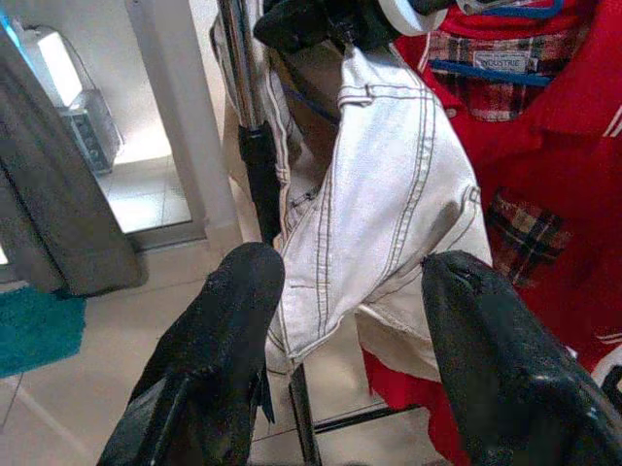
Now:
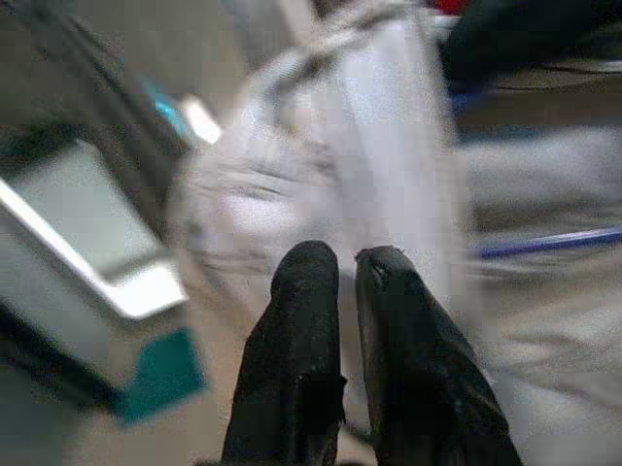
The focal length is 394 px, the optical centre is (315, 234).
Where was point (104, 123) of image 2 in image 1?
out of view
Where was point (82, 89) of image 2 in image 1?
out of view
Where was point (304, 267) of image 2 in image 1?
on the gripper
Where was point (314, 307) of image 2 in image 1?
on the gripper
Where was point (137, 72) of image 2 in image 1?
out of view
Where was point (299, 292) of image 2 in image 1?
on the gripper
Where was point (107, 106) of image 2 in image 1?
out of view
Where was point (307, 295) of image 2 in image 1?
on the gripper
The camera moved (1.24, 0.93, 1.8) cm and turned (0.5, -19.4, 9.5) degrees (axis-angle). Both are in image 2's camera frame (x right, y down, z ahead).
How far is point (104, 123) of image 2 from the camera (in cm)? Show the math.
In image 1: out of view, so can't triangulate
Depth ~ 91.4 cm
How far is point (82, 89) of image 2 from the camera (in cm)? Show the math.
In image 1: out of view, so can't triangulate
Depth ~ 89.4 cm
